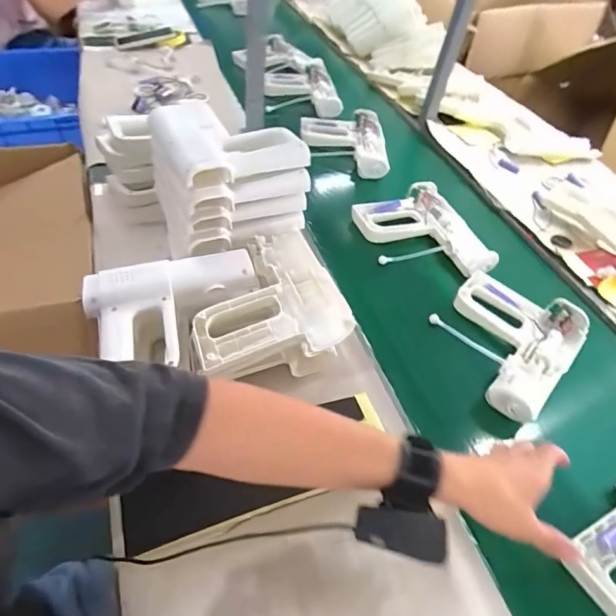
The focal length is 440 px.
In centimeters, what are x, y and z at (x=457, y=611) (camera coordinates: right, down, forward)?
(13.8, 28.1, 40.7)

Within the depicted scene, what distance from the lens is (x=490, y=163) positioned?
991 millimetres

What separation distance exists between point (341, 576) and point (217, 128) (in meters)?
0.684

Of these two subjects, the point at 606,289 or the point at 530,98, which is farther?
the point at 530,98

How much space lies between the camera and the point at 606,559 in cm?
45.2

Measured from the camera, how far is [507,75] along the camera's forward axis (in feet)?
5.399

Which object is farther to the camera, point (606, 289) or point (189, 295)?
point (606, 289)

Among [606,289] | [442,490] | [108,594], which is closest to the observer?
[442,490]

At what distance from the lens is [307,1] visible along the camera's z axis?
1.813 metres

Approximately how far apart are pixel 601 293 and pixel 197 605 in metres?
0.737

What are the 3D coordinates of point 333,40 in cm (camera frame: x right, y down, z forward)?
(7.9, -84.6, 139.5)

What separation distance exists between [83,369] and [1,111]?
45.52 inches

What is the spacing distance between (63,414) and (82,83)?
1.315 metres

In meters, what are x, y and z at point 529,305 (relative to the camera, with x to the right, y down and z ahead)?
(0.347, -0.003, 0.690)

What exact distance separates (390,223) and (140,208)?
0.443 metres

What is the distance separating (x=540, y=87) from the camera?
5.551 feet

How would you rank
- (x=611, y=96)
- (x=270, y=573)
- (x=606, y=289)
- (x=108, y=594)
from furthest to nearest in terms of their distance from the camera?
(x=611, y=96) > (x=606, y=289) > (x=108, y=594) > (x=270, y=573)

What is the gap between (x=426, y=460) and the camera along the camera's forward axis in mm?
358

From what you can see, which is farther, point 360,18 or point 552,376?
point 360,18

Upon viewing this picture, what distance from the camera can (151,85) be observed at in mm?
1079

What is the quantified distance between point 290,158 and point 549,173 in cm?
66.8

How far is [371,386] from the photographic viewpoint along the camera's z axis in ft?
1.884

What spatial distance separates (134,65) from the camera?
1.163 metres
